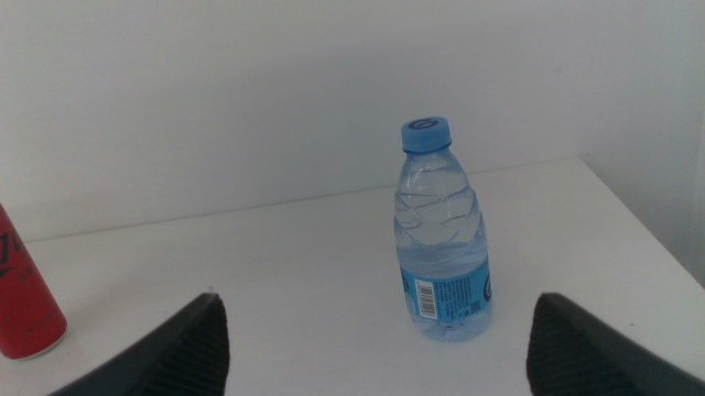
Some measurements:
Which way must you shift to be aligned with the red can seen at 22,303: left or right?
left
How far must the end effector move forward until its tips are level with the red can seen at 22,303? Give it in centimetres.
27.9 centimetres forward.
